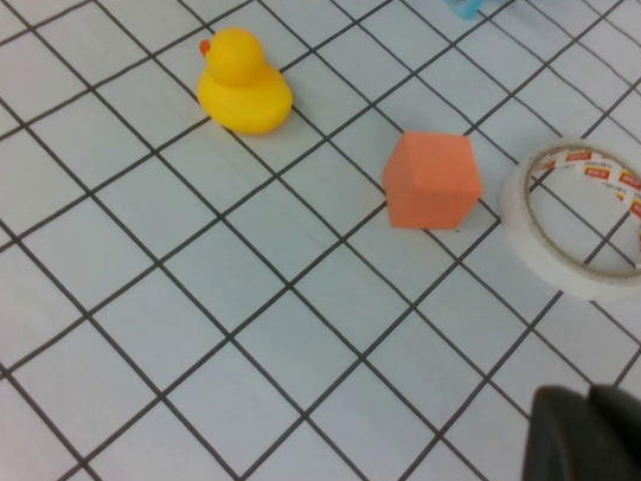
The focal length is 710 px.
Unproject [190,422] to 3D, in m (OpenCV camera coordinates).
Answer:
(-0.055, 0.077, 0.303)

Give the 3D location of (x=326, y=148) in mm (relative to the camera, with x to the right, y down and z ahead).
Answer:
(3, -51, 394)

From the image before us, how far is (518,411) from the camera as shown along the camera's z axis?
34.9 cm

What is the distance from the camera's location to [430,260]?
1.235ft

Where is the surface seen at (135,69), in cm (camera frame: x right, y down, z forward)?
(-10.0, -9.3, 38.6)

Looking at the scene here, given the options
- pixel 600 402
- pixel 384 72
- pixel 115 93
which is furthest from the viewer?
pixel 384 72

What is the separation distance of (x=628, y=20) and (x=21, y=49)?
0.407 meters

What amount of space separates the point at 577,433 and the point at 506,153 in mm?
348

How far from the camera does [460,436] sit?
33.4 centimetres

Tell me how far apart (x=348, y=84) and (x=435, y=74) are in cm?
5.9

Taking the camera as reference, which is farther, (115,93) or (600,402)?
(115,93)

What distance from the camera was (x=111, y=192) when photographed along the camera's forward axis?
13.62 inches

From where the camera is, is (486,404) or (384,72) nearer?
(486,404)

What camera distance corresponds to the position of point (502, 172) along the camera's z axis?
42.0cm

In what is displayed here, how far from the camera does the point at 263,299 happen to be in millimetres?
340

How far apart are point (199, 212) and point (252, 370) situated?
0.085 meters

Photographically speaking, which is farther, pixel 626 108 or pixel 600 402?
pixel 626 108

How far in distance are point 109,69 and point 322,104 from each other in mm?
119

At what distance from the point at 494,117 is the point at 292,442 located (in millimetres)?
238

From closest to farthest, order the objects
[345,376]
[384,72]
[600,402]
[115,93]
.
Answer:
[600,402]
[345,376]
[115,93]
[384,72]

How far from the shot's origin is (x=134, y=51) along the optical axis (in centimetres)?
39.1

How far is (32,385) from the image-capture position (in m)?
0.293

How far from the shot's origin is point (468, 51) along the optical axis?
1.517 feet
